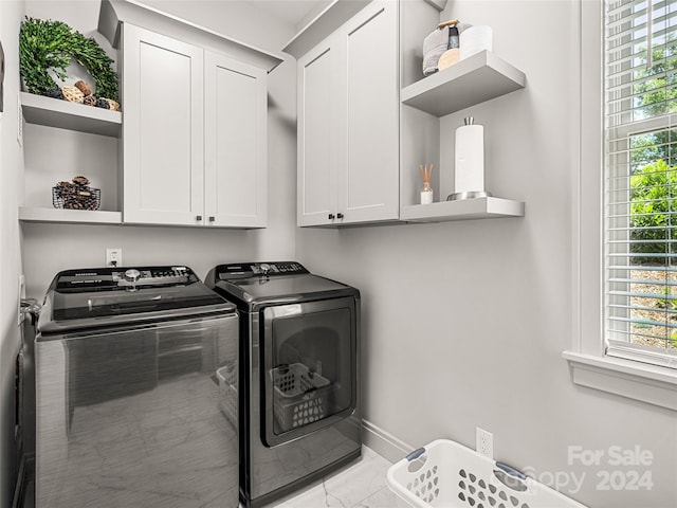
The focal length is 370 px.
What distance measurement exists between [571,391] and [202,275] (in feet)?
6.67

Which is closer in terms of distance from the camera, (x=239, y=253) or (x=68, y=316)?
(x=68, y=316)

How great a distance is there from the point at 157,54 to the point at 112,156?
0.60 metres

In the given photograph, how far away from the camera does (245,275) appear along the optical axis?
220 centimetres

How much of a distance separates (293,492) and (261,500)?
0.18m

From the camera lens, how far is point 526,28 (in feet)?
4.80

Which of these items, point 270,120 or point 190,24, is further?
point 270,120

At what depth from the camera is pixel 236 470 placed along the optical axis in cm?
167

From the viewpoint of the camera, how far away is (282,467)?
69.8 inches

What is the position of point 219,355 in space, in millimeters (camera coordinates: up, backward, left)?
(-441, -1606, 520)

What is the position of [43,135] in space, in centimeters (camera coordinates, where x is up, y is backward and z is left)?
(60, -187, 149)

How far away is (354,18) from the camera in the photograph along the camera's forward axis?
72.8 inches

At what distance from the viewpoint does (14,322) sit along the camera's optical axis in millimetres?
1513

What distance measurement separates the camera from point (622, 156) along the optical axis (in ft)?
4.12

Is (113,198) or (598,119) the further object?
(113,198)

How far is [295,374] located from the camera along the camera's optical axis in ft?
6.00

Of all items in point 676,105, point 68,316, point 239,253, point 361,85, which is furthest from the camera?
point 239,253

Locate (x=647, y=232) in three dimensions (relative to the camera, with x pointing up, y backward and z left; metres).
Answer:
(0.07, -1.21, -1.02)

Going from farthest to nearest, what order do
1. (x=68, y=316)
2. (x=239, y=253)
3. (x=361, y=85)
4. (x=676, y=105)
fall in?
1. (x=239, y=253)
2. (x=361, y=85)
3. (x=68, y=316)
4. (x=676, y=105)

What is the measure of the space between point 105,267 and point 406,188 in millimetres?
1665

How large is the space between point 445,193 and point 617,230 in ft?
2.33

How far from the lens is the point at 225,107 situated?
212cm

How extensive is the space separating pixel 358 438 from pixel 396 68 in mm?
1933
